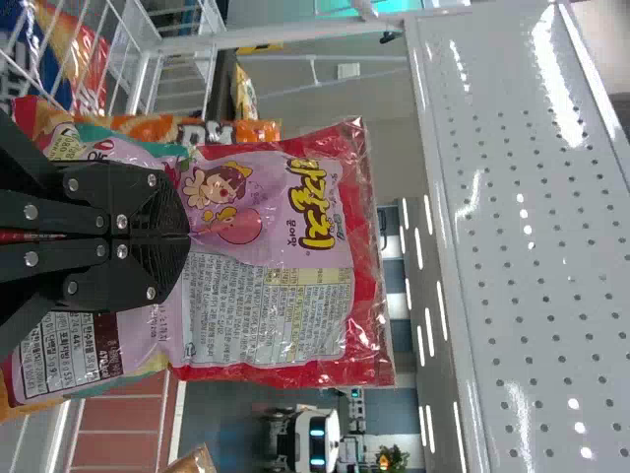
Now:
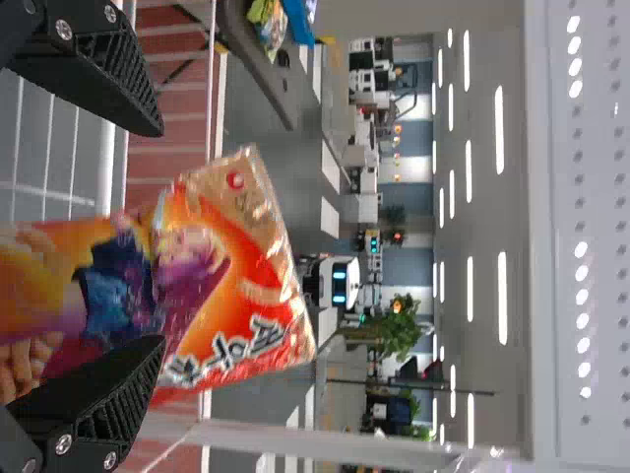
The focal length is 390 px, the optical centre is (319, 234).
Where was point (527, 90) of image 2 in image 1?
[458, 383]
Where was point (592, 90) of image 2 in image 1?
[514, 385]
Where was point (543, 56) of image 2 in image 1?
[468, 350]
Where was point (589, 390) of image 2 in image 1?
out of view
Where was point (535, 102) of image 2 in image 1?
[467, 396]
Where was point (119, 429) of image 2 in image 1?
on the gripper
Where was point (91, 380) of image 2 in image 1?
on the gripper
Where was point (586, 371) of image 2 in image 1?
out of view
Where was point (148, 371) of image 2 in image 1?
on the gripper
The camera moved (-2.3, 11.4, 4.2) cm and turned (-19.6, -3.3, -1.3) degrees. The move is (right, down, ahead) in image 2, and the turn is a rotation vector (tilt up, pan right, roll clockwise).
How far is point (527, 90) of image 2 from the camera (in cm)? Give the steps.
Same point in image 1: (458, 383)
Lens distortion: small
With the camera's turn undone = (458, 383) rotated by (19.6, 3.3, 1.3) degrees = (472, 248)
Shift in y = 248 - 90 = 158 px
Pixels from centre = 248 - 234 = 14 px
Depth = (focal length × move down - pixels from centre × move ahead) / shift = (390 × 11.4 - 14 × 4.2) / 158 = (4446 - 58.8) / 158 = 4387.2 / 158 = 27.8 cm
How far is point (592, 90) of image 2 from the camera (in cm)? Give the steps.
Same point in image 1: (514, 385)
Lens distortion: small
With the camera's turn undone = (514, 385) rotated by (19.6, 3.3, 1.3) degrees = (526, 251)
Shift in y = 251 - 90 = 161 px
Pixels from centre = 251 - 234 = 17 px
Depth = (focal length × move down - pixels from centre × move ahead) / shift = (390 × 11.4 - 17 × 4.2) / 161 = (4446 - 71.4) / 161 = 4374.6 / 161 = 27.2 cm
